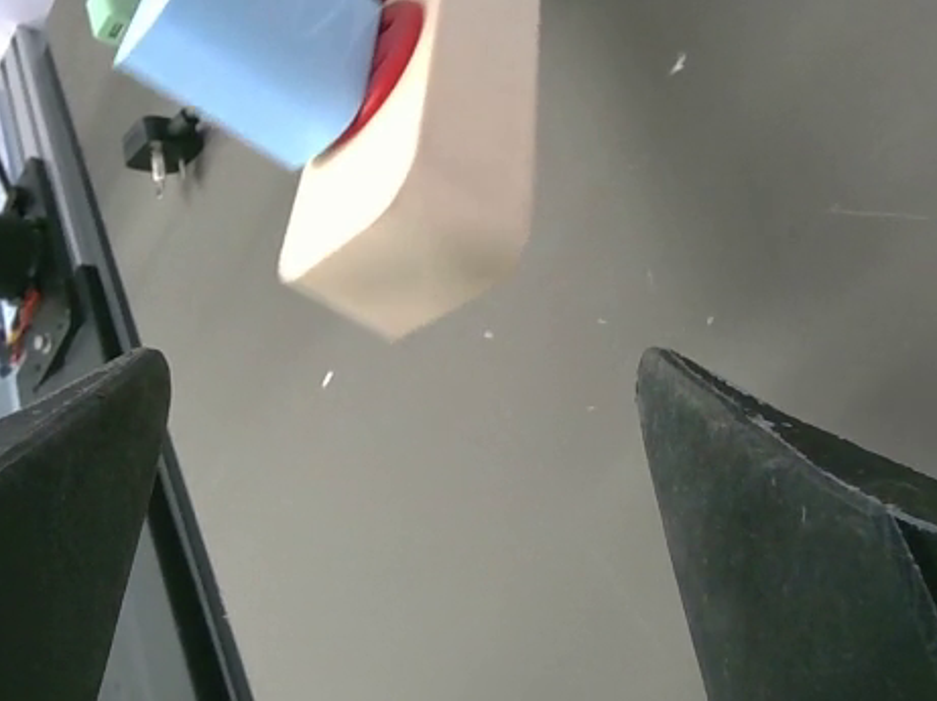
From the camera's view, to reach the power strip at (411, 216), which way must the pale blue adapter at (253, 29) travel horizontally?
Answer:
Right.
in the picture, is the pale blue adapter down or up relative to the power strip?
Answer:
Up.
